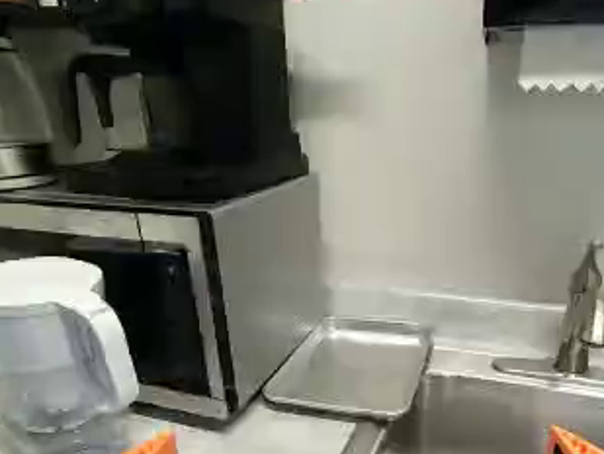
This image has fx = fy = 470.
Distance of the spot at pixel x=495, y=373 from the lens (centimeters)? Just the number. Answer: 74.5
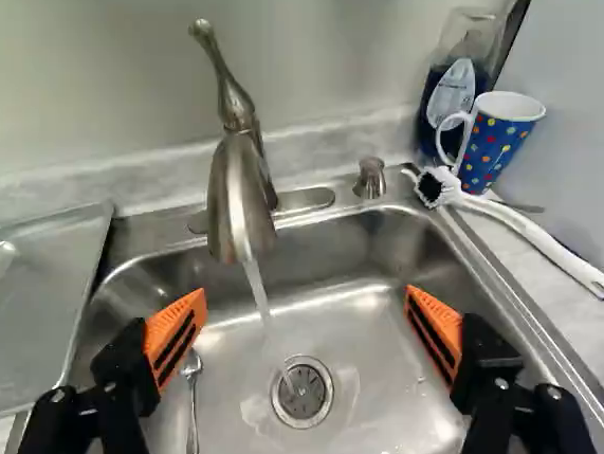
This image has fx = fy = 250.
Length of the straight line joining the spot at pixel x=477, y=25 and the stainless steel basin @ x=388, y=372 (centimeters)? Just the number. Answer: 55.2
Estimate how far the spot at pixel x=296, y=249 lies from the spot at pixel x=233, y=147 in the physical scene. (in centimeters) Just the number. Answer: 27.4
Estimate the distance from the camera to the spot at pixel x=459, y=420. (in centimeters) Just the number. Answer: 38.2
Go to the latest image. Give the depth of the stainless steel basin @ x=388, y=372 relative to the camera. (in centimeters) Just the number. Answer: 44.1
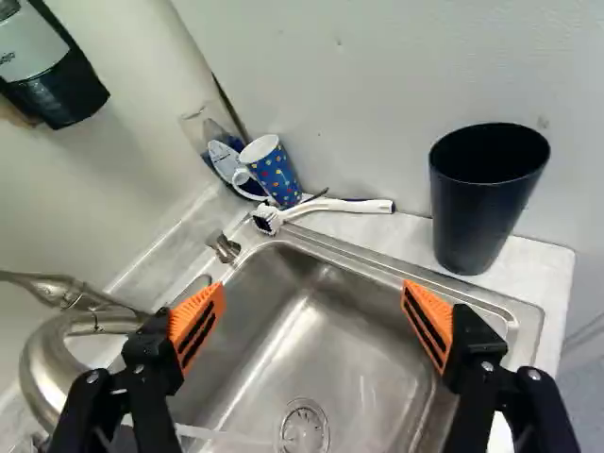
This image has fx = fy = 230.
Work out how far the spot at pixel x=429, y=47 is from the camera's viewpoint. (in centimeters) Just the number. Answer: 20.7
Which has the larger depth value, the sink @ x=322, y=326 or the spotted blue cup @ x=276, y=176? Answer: sink
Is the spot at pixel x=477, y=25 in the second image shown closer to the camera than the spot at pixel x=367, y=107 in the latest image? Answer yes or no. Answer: no
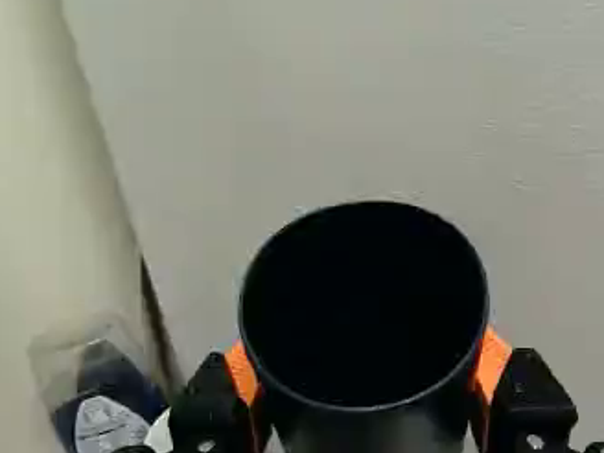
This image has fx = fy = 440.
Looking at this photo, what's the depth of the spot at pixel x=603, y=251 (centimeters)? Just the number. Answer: 18.7
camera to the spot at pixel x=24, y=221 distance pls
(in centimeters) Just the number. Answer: 41.5
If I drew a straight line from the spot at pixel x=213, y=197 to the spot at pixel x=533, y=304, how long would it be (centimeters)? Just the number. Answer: 23.7
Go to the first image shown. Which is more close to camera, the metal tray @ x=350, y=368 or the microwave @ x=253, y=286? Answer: microwave
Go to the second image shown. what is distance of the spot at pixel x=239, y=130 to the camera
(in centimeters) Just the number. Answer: 32.0
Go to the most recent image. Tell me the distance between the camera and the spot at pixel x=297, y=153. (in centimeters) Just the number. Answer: 28.2
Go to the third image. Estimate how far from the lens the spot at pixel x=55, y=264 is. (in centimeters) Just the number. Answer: 35.9
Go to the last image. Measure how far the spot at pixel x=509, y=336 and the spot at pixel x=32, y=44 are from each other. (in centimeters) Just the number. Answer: 43.2
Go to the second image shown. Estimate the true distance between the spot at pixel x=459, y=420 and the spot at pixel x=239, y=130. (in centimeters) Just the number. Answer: 54.3
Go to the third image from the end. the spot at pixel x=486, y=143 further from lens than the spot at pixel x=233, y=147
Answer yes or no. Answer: yes
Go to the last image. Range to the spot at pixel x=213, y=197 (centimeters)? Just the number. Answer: 34.7
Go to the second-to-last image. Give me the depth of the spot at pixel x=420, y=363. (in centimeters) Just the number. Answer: 40.3
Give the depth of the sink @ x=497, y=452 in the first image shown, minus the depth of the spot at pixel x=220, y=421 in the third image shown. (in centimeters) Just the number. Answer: 26.3
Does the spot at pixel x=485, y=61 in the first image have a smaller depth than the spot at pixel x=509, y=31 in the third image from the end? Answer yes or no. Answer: no
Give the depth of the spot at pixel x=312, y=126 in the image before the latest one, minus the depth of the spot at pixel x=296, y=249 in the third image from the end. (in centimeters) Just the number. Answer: -8.5
